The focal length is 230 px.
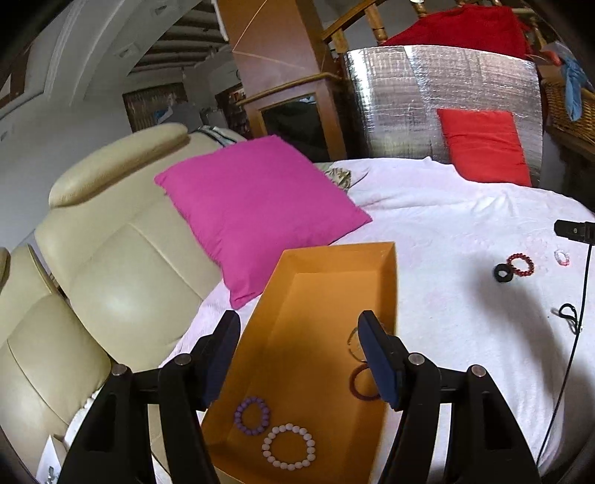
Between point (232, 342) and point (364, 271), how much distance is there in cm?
33.3

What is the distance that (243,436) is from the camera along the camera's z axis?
0.735 feet

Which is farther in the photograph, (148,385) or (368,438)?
(368,438)

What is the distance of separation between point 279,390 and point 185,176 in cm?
45.7

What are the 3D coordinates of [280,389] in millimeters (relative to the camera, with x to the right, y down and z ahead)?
(-22, 181, 271)

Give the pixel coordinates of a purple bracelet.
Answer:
[252,416]

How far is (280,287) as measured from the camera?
39.8cm

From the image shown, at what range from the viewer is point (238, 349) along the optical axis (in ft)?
0.930

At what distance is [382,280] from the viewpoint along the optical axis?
36.7 cm

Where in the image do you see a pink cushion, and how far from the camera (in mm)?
[257, 201], 450 mm

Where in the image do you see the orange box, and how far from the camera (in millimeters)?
(327,283), 406 millimeters

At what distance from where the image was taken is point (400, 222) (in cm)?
51.7

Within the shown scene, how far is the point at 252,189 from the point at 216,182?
8.0 centimetres

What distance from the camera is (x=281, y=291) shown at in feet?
1.314

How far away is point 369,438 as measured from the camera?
0.613 ft

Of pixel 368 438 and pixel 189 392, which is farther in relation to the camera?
pixel 368 438

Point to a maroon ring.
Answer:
(362, 384)

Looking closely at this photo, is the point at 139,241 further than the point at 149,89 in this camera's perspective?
No

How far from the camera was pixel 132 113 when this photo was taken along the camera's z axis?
276.0 centimetres

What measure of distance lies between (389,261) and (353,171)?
41.8cm

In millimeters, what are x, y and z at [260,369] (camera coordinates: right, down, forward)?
(-55, 169, 306)
